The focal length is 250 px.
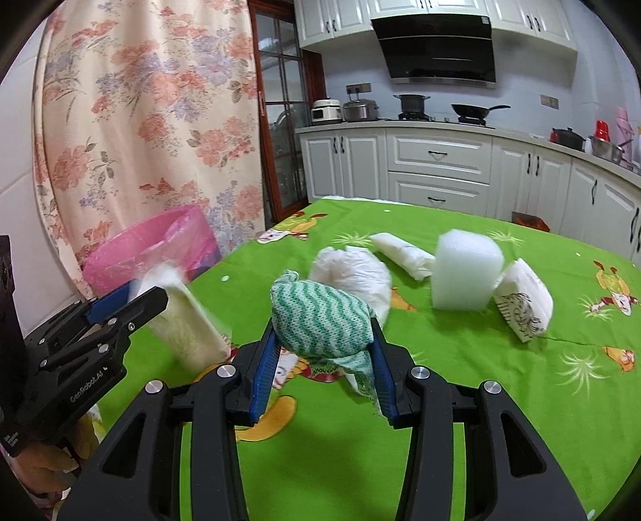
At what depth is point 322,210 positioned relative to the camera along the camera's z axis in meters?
0.51

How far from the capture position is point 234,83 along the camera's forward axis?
577mm

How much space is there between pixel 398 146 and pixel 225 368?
69.17 inches

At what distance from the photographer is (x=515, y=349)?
163mm

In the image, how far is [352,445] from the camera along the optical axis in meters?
0.13

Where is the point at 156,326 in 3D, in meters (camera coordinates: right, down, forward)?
(-0.131, 0.048, 0.161)

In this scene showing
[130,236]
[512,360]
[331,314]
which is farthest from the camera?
[130,236]

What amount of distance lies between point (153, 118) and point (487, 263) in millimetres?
687

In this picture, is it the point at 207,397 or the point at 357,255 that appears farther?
the point at 357,255

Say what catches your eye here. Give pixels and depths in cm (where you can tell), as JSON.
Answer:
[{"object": "green cartoon tablecloth", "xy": [534, 382]}, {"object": "crumpled green-and-white cloth", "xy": [320, 320], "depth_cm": 10.3}, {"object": "white foam block", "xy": [466, 274], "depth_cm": 19.8}, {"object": "white paper roll", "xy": [403, 248], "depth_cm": 28.1}]

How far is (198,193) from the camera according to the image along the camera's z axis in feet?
1.88

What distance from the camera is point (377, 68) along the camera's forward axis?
166.0 centimetres

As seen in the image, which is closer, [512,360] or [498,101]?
[512,360]

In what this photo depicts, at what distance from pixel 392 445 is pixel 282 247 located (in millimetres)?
317

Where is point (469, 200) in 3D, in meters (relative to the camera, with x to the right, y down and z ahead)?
(0.985, -0.433, 1.399)

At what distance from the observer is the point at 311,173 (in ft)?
6.67

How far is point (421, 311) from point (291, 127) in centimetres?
230.8

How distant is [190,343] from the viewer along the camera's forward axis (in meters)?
0.18
